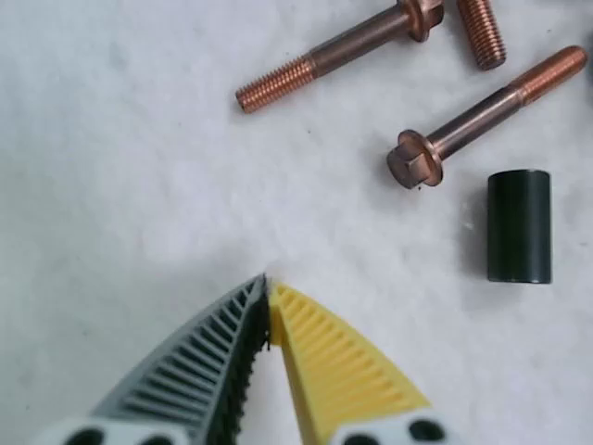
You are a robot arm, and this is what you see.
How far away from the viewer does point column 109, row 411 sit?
~83 mm
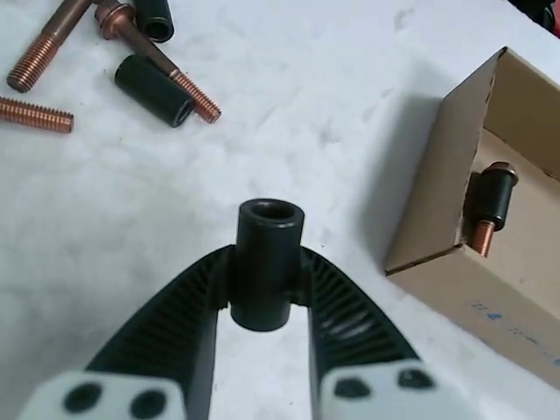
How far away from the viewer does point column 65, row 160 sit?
~171 mm
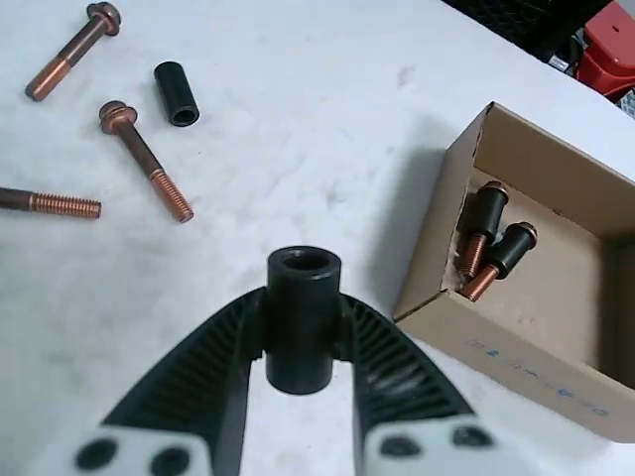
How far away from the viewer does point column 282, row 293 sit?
~113 mm
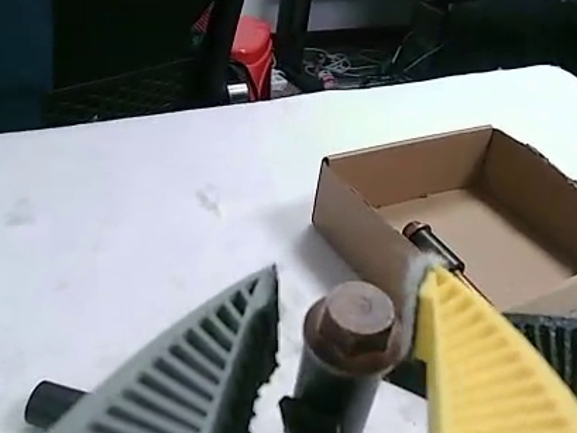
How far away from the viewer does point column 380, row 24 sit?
~2044 mm
